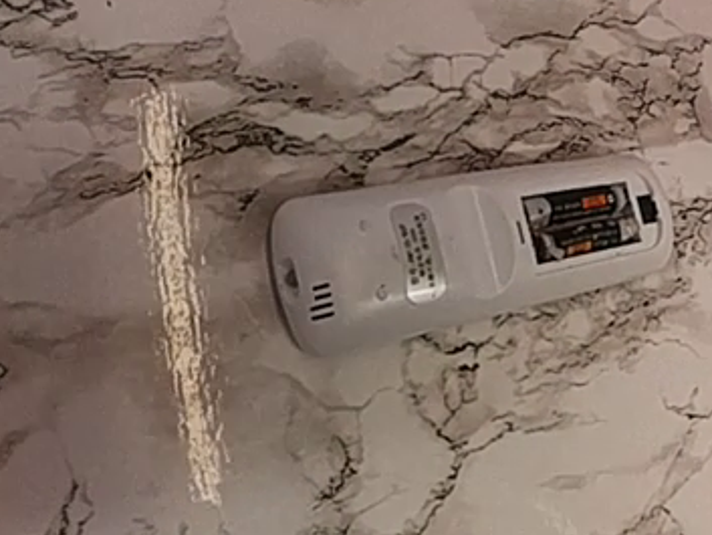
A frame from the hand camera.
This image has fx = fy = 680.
[request] Checking: how far is point (323, 513) from my camera right now?
[reply] 188mm
[request] Checking: how far is point (107, 7) from my camera right now?
[reply] 192mm
[request] Checking: how far is point (170, 358) from my camera right now?
[reply] 182mm
[request] Checking: how far is point (247, 344) from my camera right now?
[reply] 190mm
[request] Checking: how far is point (521, 271) from my camera right now?
[reply] 199mm
[request] Checking: how far is point (253, 192) from my camera right now?
[reply] 198mm
[request] Determine the distance from point (323, 513) to point (170, 358).
[reply] 62mm
[request] How far from the camera would you say point (247, 184) is?
[reply] 197mm
